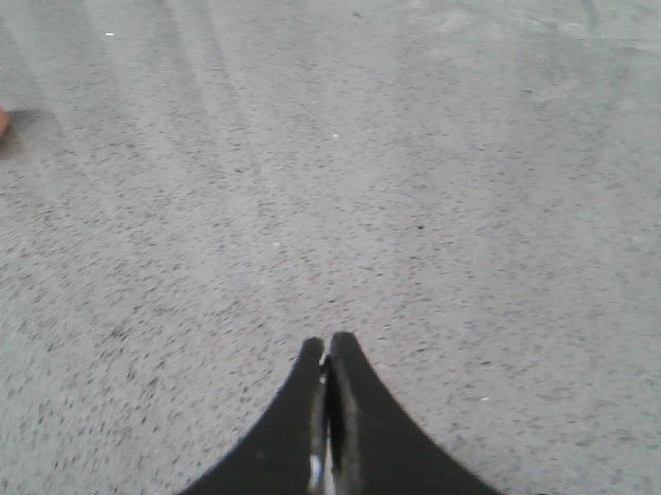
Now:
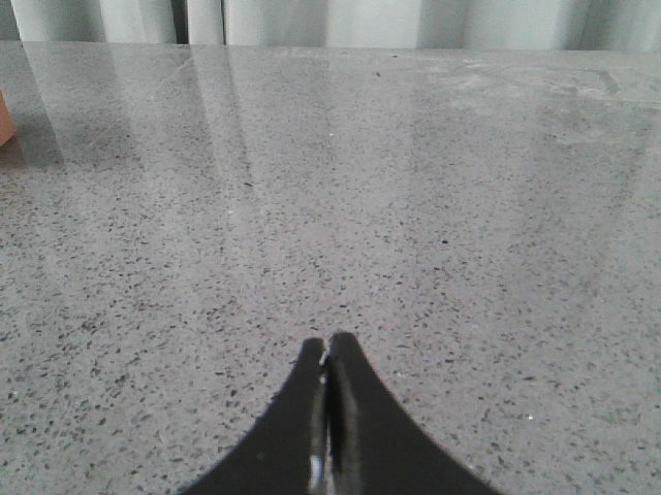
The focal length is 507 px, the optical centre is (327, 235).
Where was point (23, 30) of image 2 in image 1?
out of view
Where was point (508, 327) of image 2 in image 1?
[472, 314]
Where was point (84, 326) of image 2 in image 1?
[114, 333]
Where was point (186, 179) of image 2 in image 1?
[181, 168]
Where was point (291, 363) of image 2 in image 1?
[291, 360]
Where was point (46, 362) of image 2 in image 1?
[89, 370]
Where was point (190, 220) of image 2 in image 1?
[190, 216]
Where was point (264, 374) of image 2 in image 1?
[269, 372]
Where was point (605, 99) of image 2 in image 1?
[585, 37]
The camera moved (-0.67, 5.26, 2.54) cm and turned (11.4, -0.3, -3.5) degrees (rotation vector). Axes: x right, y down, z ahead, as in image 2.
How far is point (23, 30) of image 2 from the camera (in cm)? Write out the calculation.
Same point in image 1: out of view, so can't triangulate
Depth: about 63.4 cm
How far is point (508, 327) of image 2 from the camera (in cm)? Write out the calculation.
Same point in image 1: (472, 314)
Lens distortion: small
Without the rotation = (472, 314) rotated by (-11.4, 0.3, 3.5) degrees = (474, 432)
Disparity in y = 432 - 327 = 105 px
Pixels from centre = 432 - 235 = 197 px
Depth = (focal length * move down - pixels from centre * move ahead) / disparity = (507 * 5.26 - 197 * 2.54) / 105 = (2666.82 - 500.38) / 105 = 2166.44 / 105 = 20.6 cm
